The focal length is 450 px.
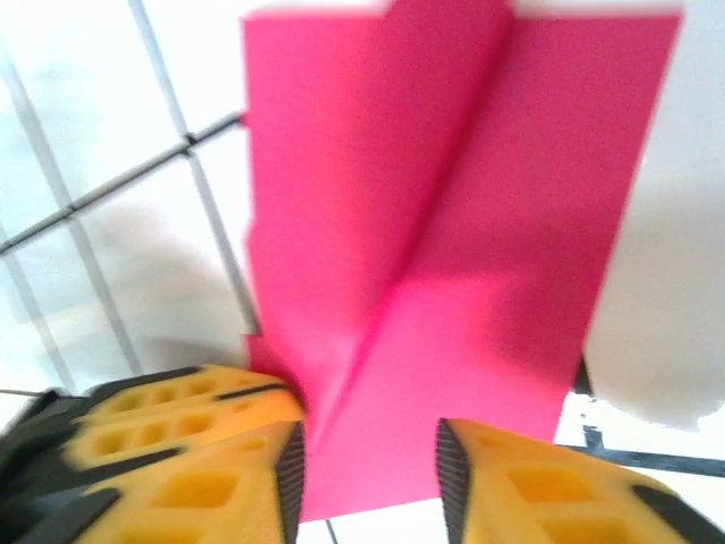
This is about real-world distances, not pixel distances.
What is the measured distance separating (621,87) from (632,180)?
0.016 metres

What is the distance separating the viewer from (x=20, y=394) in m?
0.353

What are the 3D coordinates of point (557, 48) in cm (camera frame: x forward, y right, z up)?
(7.8, 3.5, 4.0)

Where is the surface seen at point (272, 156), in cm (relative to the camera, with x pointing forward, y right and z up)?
(12.2, -2.5, 3.3)

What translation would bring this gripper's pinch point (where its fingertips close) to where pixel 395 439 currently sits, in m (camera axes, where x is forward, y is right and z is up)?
(0.040, 0.008, -0.014)

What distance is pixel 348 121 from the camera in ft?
0.346

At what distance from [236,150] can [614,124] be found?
0.319ft

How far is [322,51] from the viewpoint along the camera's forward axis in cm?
10.3

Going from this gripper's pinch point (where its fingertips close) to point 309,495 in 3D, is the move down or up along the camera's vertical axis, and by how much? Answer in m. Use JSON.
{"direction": "down", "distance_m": 0.048}

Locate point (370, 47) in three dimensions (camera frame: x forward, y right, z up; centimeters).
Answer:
(9.6, 0.2, 5.0)

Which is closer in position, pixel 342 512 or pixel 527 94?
pixel 527 94

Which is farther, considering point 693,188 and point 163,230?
point 163,230

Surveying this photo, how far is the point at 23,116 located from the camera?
0.646 feet

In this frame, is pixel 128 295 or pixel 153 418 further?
pixel 128 295

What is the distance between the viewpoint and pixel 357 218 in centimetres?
11.3

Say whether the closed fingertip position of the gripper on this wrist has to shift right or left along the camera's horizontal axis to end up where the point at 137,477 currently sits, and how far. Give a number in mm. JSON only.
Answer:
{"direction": "left", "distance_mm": 36}

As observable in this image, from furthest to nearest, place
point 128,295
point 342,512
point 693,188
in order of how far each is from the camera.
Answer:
point 128,295 > point 342,512 > point 693,188

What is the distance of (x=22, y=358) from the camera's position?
1.045 ft

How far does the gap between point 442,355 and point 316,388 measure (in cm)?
4.6

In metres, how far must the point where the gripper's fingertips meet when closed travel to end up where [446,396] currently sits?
0.032

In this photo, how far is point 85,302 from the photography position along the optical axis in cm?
22.5

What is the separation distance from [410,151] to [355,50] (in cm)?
2.6

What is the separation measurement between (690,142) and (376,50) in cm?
6.2

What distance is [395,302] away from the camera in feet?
0.381

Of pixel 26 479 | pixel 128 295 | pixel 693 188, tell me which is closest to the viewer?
pixel 693 188

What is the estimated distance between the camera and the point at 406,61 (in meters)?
0.093
